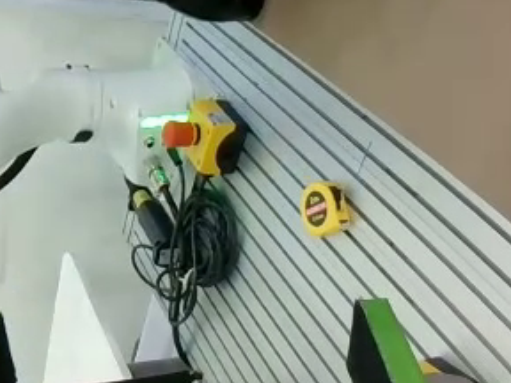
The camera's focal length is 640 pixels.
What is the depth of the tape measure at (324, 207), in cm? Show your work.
Real span ~ 5.9 cm
Edges: (318, 182), (331, 234)
Span in the image = sqrt((331 - 318)**2 + (234 - 182)**2) = 54 px
Depth = focal length * real span / span in the image = 640 * 5.9 / 54 = 69.9 cm
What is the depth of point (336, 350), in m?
0.687
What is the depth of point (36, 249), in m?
2.318
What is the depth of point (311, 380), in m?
0.728
